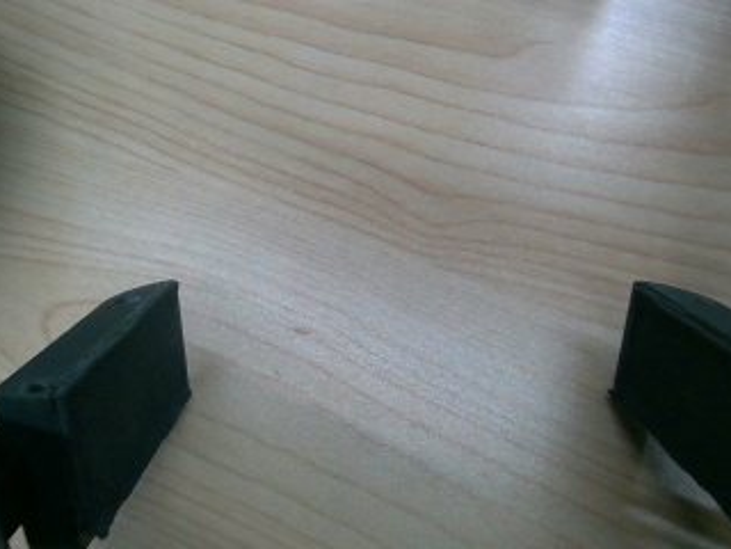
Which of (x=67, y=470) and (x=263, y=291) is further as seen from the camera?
(x=263, y=291)

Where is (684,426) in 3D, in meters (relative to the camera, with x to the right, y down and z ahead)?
(0.047, 0.022, 0.073)

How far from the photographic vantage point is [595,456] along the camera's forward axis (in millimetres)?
93

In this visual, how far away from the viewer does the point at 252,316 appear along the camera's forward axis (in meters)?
0.106

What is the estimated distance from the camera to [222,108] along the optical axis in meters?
0.134

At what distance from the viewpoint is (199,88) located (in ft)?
0.451

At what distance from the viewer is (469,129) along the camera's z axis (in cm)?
13.1

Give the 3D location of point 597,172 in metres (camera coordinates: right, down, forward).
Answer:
(0.058, -0.025, 0.124)

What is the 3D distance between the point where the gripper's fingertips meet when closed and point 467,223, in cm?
2.5

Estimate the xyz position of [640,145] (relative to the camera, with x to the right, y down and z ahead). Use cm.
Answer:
(7.1, -3.3, 12.8)

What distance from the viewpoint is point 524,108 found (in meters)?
0.134

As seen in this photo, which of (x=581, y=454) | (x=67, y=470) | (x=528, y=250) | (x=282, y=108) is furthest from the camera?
(x=282, y=108)

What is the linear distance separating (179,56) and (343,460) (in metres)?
0.122

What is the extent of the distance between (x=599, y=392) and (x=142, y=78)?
14.1cm

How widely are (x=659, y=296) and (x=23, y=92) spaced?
16.3cm

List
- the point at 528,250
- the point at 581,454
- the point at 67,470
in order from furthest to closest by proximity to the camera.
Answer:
the point at 528,250
the point at 581,454
the point at 67,470

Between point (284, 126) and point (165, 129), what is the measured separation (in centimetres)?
3.1

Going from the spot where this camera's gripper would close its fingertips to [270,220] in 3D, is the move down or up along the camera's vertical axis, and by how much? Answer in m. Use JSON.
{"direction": "up", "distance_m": 0.019}

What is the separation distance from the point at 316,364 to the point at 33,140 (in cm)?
9.8

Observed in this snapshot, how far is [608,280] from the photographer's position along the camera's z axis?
0.110 meters

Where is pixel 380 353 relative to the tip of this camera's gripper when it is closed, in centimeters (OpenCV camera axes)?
(-0.4, 1.0, -1.1)

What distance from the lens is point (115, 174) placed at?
12.3 centimetres

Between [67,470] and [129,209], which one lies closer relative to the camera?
[67,470]

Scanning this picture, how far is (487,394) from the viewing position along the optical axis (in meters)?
0.098

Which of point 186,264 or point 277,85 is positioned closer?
point 186,264

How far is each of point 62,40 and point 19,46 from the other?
1.3cm

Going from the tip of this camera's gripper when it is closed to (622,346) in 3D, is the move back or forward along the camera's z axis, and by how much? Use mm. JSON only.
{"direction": "back", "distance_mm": 28}
